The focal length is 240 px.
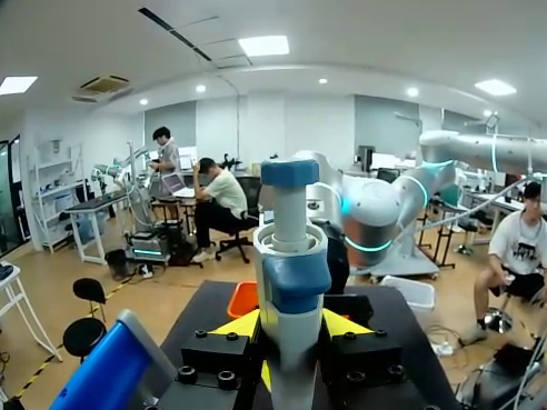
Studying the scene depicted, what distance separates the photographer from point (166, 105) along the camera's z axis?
5.229 metres

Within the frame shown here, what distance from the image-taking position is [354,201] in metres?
0.365

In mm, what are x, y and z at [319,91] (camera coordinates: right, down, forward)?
(993, -2571, 4810)

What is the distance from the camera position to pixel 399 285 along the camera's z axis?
155.2cm

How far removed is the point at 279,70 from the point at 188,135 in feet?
9.873

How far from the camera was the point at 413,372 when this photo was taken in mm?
356

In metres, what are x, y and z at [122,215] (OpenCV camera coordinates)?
(-3.289, 0.154, 4.392)

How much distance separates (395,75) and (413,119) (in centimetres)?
176.5

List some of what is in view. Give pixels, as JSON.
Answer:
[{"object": "pipette", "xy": [291, 301]}]

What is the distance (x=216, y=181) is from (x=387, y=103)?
14.917 ft

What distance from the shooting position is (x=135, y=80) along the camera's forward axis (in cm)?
309.9

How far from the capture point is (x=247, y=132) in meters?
5.024

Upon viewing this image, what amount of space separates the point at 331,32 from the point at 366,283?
2798mm

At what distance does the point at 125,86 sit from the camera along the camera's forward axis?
3177mm

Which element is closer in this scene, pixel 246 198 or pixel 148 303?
pixel 148 303

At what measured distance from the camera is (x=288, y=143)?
5159mm

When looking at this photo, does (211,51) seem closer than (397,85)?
Yes

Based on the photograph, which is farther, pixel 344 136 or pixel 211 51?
pixel 344 136
